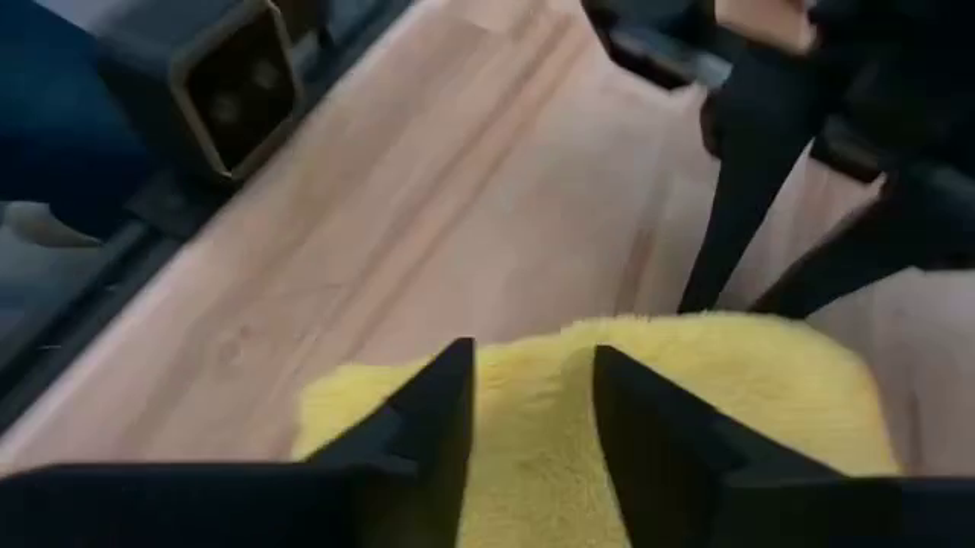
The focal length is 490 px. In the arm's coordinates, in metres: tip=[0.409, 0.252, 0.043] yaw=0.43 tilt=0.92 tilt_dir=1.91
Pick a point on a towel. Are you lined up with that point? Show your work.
Towel: at (546, 433)
Where the gripper would land, going straight down: (524, 379)
Error right in the picture ≈ 0.006 m
Error up in the picture ≈ -0.011 m
Picture right, in the arm's axes = (cos(yaw), sin(yaw)) = (cos(0.43), sin(0.43)) = (0.909, 0.417)
Picture up, in the arm's axes = (-sin(yaw), cos(yaw)) = (-0.417, 0.909)
Move = error right × picture right + error up × picture up = 0.006 × (0.909, 0.417) + (-0.011) × (-0.417, 0.909) = (0.010, -0.007) m
Goal = tip + move = (0.409, 0.252) + (0.010, -0.007) = (0.419, 0.245) m
Length of the move = √(0.010² + (-0.007)²) = 0.012 m
Lined up (within 0.02 m)? 0.012 < 0.02, so yes
